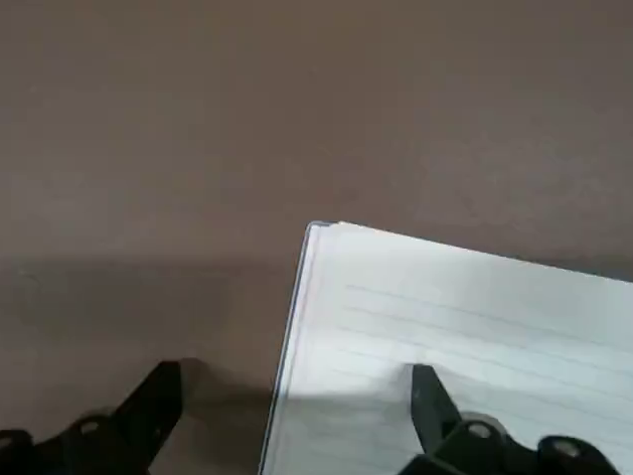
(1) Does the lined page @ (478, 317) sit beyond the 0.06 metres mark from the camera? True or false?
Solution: True.
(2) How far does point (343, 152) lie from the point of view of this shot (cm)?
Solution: 14.9 centimetres.
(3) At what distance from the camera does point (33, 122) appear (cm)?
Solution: 15.4 centimetres.
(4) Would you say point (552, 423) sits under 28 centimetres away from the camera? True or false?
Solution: True.
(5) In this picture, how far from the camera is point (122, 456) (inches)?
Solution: 3.1 inches.
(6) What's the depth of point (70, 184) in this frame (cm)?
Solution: 15.4 centimetres.
